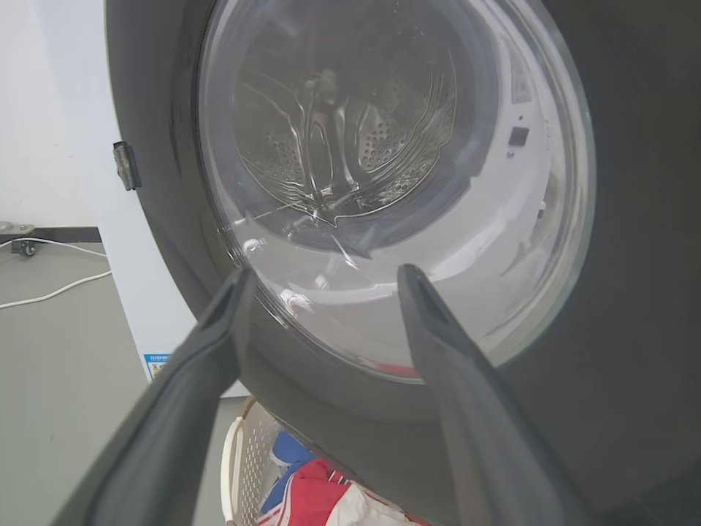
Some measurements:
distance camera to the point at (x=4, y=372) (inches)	25.4
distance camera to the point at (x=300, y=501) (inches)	16.2
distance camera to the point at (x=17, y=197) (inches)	35.9
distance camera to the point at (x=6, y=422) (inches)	22.3
